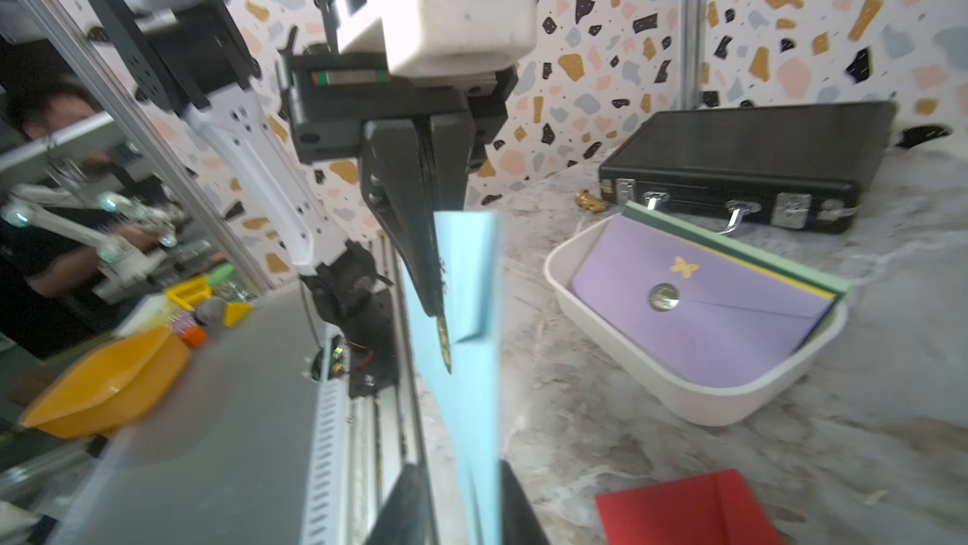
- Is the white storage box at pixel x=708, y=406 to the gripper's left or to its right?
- Right.
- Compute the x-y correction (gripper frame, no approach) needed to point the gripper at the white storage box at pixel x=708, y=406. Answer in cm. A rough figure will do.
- Right by 19 cm / down by 12 cm.
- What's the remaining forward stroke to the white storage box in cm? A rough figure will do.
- 15 cm.
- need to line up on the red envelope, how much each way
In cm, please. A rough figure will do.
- Right by 17 cm / down by 19 cm.
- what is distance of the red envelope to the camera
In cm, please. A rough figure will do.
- 26 cm.
